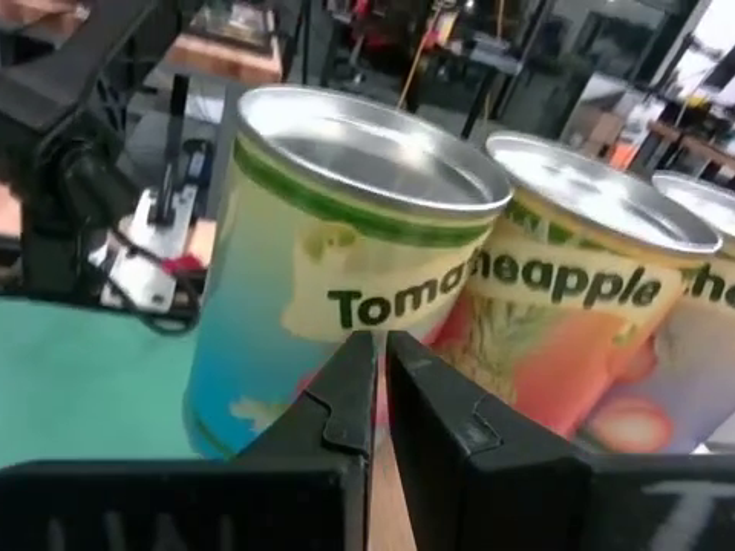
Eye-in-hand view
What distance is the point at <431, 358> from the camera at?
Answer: Approximately 0.090 meters
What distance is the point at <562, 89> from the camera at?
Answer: Approximately 4.314 meters
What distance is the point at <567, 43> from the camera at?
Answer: Approximately 4.119 meters
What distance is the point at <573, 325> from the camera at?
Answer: Approximately 0.134 meters
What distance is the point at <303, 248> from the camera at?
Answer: Approximately 0.103 meters
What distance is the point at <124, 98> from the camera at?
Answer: Approximately 0.328 meters
